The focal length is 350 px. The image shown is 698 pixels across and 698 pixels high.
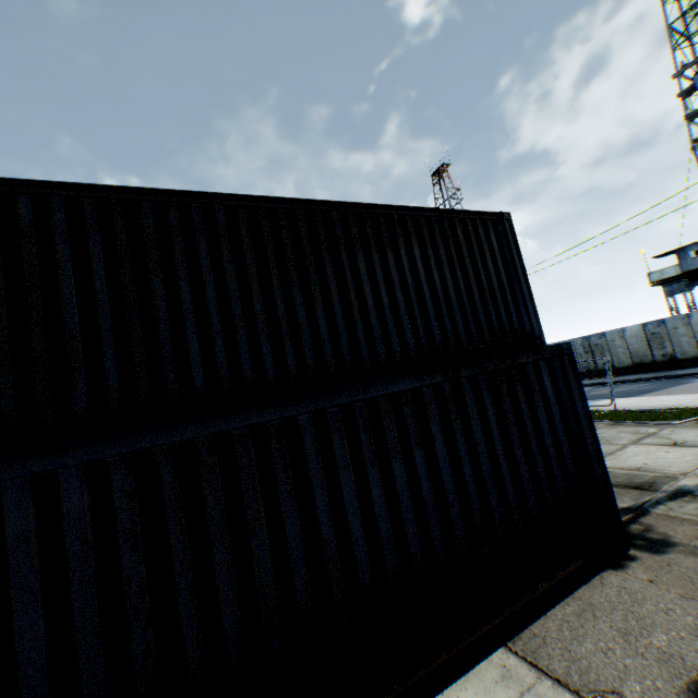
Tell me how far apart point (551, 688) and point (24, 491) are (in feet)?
15.0

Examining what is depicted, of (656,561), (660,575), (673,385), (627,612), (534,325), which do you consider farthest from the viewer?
(673,385)

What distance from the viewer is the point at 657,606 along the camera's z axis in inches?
149

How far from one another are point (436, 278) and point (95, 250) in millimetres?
5102

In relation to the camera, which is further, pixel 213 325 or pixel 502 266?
pixel 502 266

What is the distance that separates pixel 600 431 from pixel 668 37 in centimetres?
3535

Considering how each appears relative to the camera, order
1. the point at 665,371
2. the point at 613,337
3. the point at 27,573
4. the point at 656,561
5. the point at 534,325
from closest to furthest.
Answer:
the point at 27,573, the point at 656,561, the point at 534,325, the point at 665,371, the point at 613,337

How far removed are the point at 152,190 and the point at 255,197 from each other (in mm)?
1333

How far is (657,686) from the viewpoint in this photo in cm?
294

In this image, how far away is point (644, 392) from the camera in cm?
1806

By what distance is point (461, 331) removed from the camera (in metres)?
6.36

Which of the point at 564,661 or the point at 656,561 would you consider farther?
the point at 656,561

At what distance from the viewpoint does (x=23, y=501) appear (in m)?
2.38

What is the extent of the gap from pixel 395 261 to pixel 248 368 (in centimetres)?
312

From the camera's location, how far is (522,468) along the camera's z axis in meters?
4.39

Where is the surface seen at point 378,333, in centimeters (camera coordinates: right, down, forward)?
(48, -25, 559)

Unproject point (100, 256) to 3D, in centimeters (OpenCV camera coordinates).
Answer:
(-293, -109, 412)

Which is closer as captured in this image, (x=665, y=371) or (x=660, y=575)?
(x=660, y=575)

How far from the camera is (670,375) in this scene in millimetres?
20859

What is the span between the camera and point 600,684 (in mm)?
3064

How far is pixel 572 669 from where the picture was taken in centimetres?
326

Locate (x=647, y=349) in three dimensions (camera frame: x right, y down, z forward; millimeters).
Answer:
(20659, 38, 24172)

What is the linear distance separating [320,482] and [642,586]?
415cm
